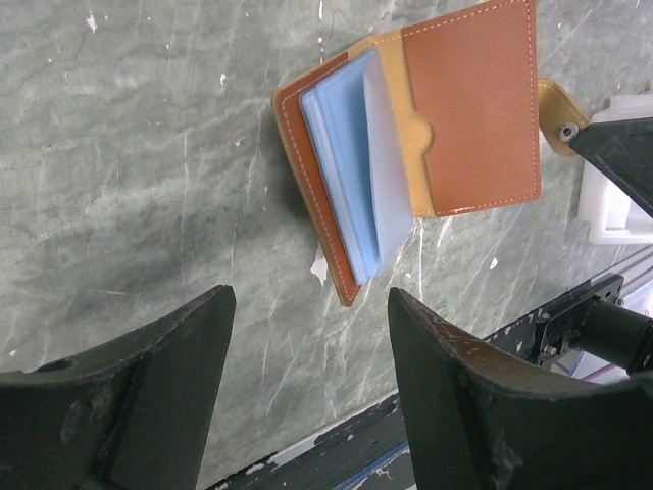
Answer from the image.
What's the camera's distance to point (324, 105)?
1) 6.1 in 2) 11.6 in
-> 1
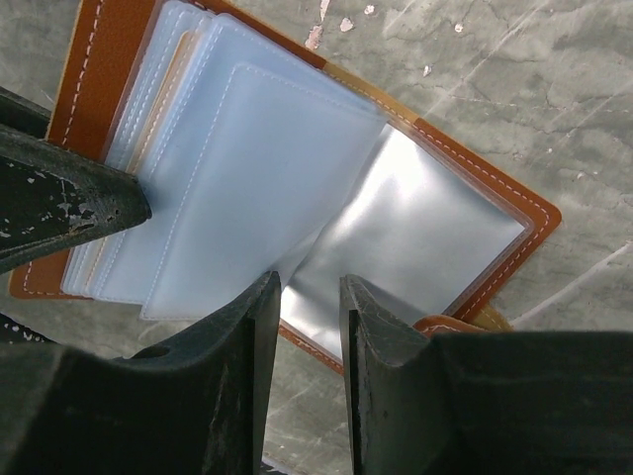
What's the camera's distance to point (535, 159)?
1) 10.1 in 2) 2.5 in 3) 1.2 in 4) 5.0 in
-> 4
